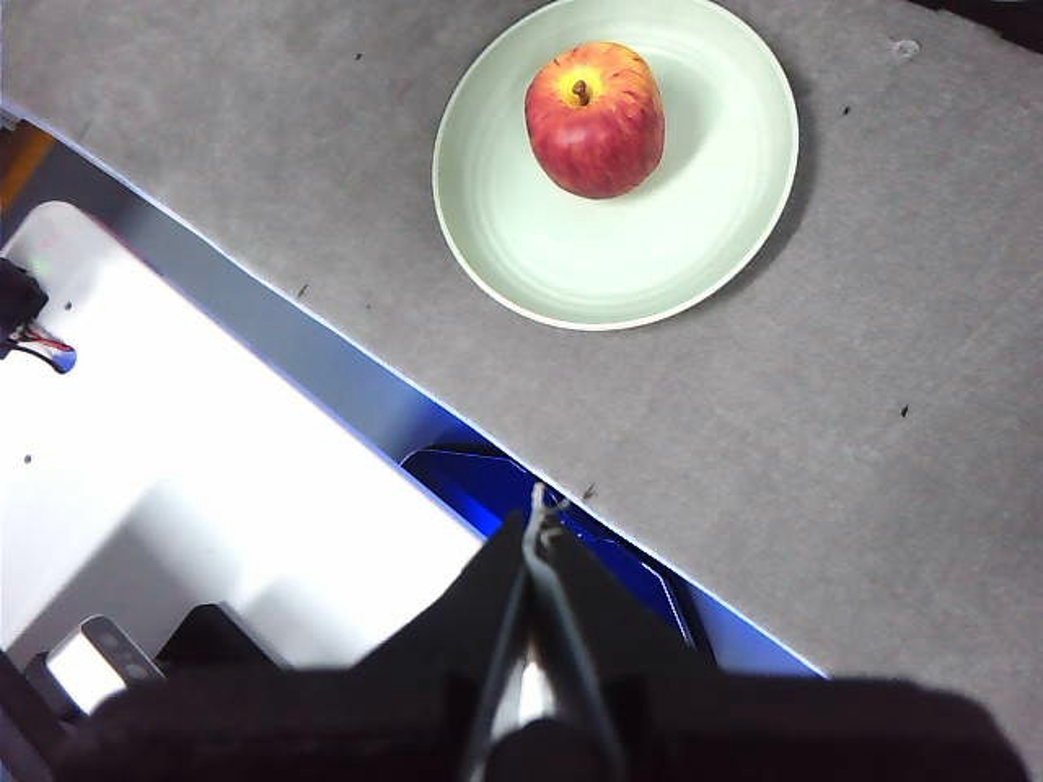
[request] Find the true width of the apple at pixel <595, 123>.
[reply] 6.6 centimetres
